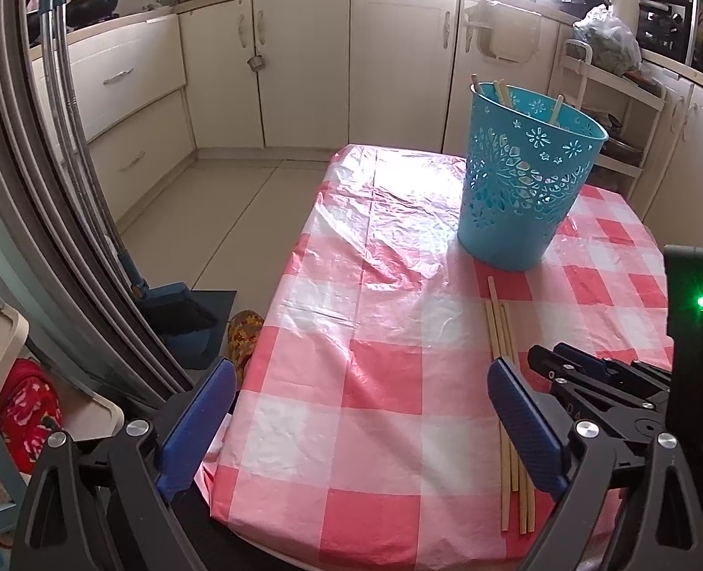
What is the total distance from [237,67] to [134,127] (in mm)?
465

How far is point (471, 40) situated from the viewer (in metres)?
0.818

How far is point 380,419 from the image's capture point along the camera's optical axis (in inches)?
8.00

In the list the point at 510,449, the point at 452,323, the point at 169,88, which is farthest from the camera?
the point at 169,88

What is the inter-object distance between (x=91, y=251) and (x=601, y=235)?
0.638 metres

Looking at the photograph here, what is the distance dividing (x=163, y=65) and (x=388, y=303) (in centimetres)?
131.6

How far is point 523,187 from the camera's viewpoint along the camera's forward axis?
0.753 feet

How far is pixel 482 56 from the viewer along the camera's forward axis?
2.811 ft

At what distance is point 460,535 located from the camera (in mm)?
144

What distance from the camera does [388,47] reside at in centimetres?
91.1

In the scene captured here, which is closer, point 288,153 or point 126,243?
point 126,243

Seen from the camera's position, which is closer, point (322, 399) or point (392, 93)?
point (322, 399)

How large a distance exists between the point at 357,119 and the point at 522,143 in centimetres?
108.8

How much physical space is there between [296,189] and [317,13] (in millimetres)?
686

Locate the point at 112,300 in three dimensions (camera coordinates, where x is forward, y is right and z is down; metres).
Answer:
(0.324, -0.295, 0.023)

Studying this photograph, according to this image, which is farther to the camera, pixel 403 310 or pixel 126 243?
pixel 126 243

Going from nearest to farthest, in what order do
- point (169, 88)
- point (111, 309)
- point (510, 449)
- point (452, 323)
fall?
point (510, 449)
point (452, 323)
point (111, 309)
point (169, 88)

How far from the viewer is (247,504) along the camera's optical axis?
15.7cm

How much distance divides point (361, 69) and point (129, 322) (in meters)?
1.091

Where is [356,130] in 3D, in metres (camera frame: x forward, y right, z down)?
(1.183, 0.017, -0.607)

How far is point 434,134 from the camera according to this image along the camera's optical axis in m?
1.129

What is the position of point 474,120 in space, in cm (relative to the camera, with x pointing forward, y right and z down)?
(23.9, 10.5, -14.0)

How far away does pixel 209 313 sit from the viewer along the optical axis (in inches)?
23.12
